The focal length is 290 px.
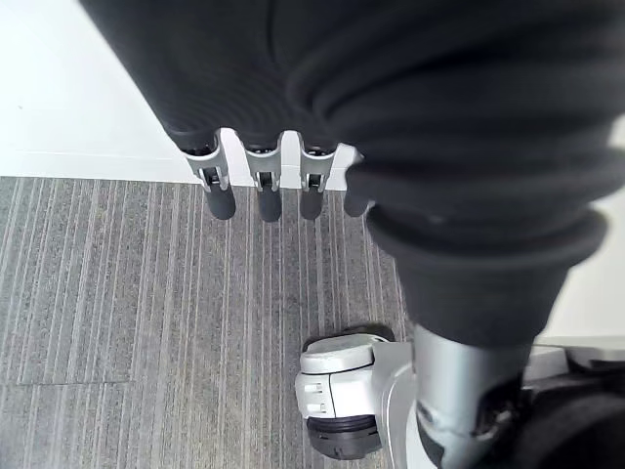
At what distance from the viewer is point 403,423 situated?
0.714 feet

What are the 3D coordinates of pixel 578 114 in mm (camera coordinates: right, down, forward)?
(56, -28, 64)

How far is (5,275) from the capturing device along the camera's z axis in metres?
0.642

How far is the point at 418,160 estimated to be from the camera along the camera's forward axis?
0.066 metres

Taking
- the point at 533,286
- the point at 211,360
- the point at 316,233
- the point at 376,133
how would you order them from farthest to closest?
1. the point at 316,233
2. the point at 211,360
3. the point at 533,286
4. the point at 376,133

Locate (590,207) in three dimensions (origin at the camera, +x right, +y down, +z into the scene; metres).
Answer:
(0.074, -0.010, 0.081)

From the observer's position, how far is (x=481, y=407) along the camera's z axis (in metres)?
0.113

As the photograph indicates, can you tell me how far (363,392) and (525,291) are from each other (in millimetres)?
236

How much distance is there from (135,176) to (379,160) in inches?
33.08

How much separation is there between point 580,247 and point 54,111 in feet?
2.602

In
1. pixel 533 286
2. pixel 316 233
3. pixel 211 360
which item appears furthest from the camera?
pixel 316 233

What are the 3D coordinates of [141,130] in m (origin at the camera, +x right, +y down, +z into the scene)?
(-0.368, -0.232, 0.607)

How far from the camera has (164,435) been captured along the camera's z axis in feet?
1.938

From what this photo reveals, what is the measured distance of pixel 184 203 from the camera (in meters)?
0.741

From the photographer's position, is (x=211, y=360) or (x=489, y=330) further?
(x=211, y=360)

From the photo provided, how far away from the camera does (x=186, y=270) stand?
692 millimetres

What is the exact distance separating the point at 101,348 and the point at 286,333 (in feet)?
1.271

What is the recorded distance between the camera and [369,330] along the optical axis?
2.294 ft

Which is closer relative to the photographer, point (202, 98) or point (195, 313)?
point (202, 98)

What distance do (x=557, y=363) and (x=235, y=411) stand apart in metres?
0.637

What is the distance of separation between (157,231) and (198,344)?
287mm

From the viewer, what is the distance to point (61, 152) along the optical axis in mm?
661

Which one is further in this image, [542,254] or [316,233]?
[316,233]
